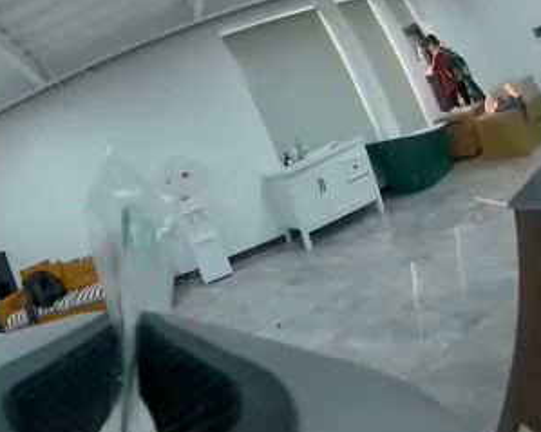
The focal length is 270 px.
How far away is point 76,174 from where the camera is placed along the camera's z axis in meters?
2.397

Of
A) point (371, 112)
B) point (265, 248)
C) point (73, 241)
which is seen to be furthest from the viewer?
point (371, 112)

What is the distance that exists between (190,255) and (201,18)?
8.854ft

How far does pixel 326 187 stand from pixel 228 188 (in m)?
1.001

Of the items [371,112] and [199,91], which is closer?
[199,91]

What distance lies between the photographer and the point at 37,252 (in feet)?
7.535

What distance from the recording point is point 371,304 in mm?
1705

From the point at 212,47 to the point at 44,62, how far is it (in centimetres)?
198.4

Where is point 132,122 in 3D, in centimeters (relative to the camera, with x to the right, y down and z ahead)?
(-142.2, -103.5, 257.8)

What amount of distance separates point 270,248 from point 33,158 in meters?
2.940

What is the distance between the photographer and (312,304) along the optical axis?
1.905 metres

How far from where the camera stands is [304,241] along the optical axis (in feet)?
9.382

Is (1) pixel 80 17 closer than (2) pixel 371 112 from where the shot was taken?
Yes

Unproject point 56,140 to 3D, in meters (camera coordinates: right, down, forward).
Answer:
(-2.276, -0.838, 2.270)

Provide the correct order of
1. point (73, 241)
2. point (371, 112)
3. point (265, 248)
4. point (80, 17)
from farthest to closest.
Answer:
point (371, 112) → point (265, 248) → point (73, 241) → point (80, 17)

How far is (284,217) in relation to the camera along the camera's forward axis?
3098 millimetres

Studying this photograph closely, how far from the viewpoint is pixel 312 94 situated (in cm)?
340.3

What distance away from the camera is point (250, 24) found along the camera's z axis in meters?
3.013

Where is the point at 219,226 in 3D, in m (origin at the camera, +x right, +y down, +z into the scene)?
(-0.537, 0.124, 3.016)

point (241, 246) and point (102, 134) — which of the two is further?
point (241, 246)

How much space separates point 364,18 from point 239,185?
10.328ft

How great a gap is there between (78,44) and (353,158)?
10.308ft

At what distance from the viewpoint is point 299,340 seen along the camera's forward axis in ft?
5.174
